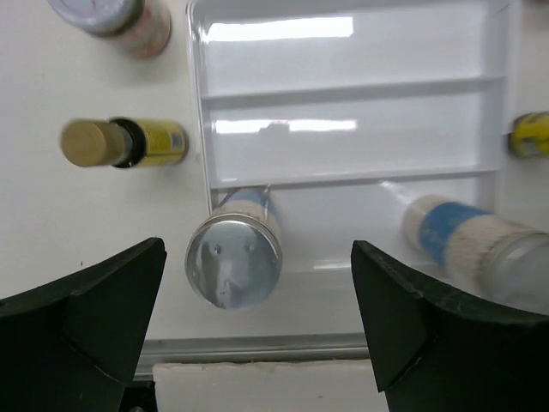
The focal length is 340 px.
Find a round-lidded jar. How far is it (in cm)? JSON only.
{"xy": [233, 262], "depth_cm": 19.9}
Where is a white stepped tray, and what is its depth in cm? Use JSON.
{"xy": [327, 99], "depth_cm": 32.0}
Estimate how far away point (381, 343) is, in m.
0.11
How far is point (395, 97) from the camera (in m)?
0.32
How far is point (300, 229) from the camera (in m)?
0.35
